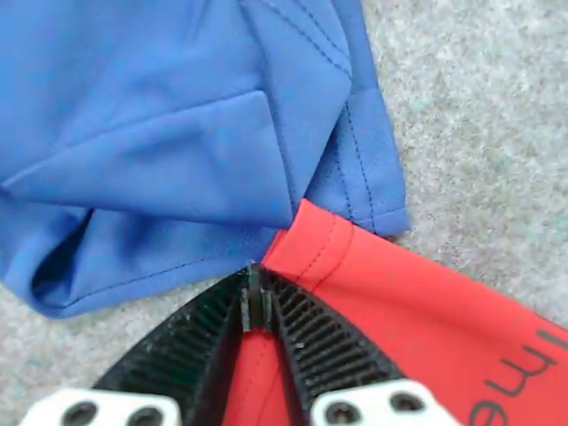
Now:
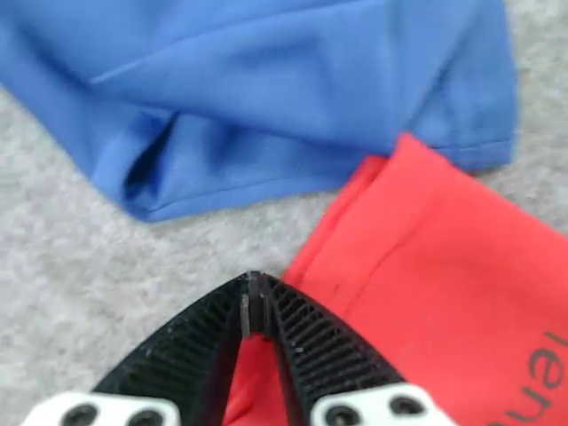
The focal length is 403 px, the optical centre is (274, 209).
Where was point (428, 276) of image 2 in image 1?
hidden
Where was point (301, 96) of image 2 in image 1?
[195, 182]
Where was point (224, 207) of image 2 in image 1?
[141, 296]
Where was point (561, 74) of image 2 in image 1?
[443, 148]
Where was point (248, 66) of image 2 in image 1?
[142, 159]
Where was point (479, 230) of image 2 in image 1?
[388, 294]
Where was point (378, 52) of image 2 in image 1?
[258, 140]
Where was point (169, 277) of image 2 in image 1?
[88, 377]
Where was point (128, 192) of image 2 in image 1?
[37, 290]
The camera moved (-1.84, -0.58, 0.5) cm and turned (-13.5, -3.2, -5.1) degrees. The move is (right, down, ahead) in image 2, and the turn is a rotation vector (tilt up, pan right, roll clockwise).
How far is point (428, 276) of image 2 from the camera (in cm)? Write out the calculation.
In image 1: hidden, so can't triangulate
Estimated depth ≈ 11.7 cm
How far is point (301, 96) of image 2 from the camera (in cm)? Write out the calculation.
In image 1: (195, 182)
Lens distortion: small
Without the rotation = (195, 182) rotated by (13.5, 3.2, 5.1) degrees = (222, 78)
Parallax in x = 222 - 301 = -79 px
Pixels from centre = 222 - 274 = -52 px
Depth = (focal length × move right - pixels from centre × move ahead) / parallax = (403 × (-1.84) - (-52) × 0.5) / (-79) = (-741.52 - (-26)) / (-79) = -715.52 / (-79) = 9.1 cm
